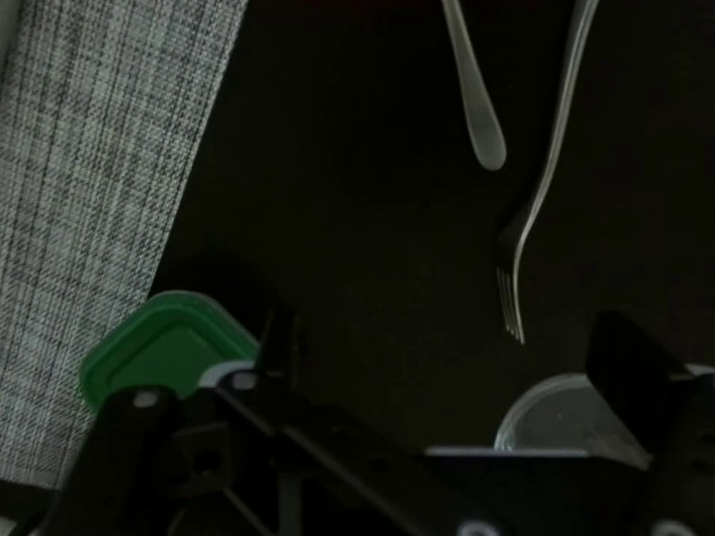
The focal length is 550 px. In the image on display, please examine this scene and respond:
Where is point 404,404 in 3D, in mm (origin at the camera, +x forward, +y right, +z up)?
(306, 26, -76)

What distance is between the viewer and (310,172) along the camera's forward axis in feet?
0.851

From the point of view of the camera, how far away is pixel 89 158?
0.853 feet

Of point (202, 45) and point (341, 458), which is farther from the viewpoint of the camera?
point (202, 45)

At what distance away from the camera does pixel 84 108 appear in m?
0.251

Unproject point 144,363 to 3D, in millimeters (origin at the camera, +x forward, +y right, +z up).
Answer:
(261, -103, -46)

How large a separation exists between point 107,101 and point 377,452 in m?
0.228

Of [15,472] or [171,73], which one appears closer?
[171,73]

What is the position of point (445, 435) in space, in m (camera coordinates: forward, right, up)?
(0.312, 0.050, -0.095)

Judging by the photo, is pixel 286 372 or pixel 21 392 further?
pixel 21 392

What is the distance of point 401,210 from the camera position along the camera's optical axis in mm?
265

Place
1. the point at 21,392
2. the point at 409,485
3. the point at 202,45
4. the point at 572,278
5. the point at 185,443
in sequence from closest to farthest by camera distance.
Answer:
the point at 409,485 → the point at 185,443 → the point at 202,45 → the point at 572,278 → the point at 21,392

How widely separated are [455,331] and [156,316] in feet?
0.490

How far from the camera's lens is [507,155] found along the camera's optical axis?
0.253 metres

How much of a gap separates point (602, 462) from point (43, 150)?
269mm

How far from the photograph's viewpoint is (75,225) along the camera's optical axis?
0.272m

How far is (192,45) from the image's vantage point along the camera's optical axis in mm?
240

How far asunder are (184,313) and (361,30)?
149mm

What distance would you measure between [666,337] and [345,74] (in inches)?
8.14

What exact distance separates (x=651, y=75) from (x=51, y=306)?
0.311 m

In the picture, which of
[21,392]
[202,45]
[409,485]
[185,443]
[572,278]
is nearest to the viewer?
[409,485]

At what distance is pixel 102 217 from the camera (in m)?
0.270

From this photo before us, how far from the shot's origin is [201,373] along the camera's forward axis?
0.262 meters
